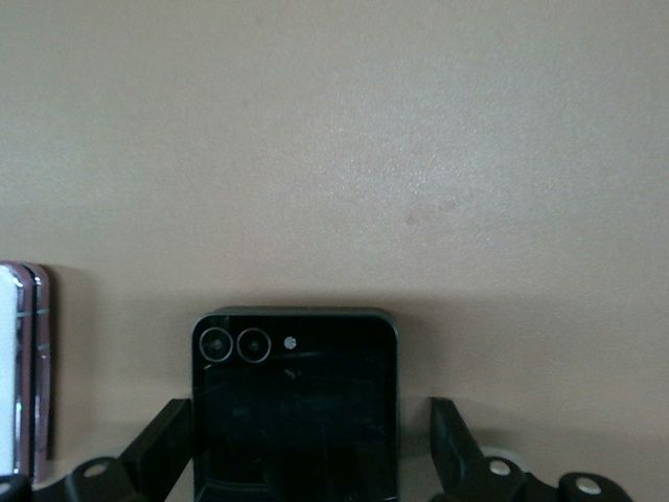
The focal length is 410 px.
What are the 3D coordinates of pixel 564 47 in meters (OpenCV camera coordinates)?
(0.078, -0.071, 0.138)

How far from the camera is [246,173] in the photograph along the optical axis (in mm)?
149

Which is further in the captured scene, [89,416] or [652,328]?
[89,416]

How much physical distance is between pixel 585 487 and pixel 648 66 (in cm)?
13.3

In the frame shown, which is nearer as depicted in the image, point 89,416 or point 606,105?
point 606,105

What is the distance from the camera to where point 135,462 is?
11.3cm

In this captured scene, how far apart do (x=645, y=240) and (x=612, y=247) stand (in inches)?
0.44

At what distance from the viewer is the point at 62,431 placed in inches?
6.27

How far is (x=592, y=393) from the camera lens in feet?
0.458

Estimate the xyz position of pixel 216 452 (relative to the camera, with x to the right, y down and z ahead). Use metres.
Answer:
(-0.040, 0.065, 0.134)

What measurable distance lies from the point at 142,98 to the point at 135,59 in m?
0.015

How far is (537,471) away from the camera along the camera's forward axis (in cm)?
14.2

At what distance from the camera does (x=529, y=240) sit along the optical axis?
0.461ft

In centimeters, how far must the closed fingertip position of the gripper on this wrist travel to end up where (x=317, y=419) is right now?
3.4

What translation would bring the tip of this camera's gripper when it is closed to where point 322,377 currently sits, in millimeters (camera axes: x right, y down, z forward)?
(5, -23, -33)

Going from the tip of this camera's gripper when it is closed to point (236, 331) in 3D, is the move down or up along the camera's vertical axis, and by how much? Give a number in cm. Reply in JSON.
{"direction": "up", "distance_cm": 3.8}

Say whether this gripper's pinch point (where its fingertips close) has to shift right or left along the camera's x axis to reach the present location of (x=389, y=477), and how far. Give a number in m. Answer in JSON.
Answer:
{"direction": "right", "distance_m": 0.027}

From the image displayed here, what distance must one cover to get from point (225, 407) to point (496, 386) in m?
0.094

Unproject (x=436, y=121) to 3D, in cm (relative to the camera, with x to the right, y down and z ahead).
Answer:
(3.5, -4.7, 14.2)

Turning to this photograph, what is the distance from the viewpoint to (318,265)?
148 mm

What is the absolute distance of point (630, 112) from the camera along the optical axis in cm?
13.6

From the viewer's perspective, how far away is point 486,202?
0.142 m

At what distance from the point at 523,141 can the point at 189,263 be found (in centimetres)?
12.8

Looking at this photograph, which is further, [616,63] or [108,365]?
[108,365]

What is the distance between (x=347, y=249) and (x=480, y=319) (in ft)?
0.174
